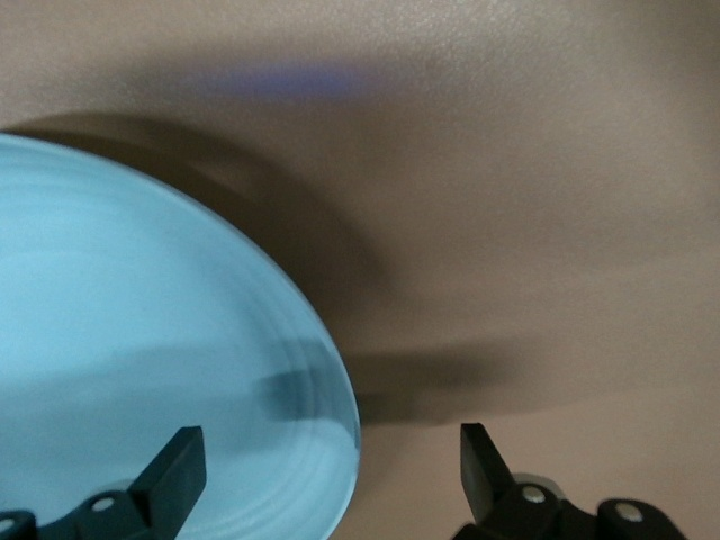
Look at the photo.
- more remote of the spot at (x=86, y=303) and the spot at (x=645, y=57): The spot at (x=86, y=303).
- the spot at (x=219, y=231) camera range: 136 mm.
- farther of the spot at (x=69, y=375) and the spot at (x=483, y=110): The spot at (x=69, y=375).
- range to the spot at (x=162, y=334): 158 mm.
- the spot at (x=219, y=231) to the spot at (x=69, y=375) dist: 90 mm.
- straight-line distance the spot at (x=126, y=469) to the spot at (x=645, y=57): 240 mm.
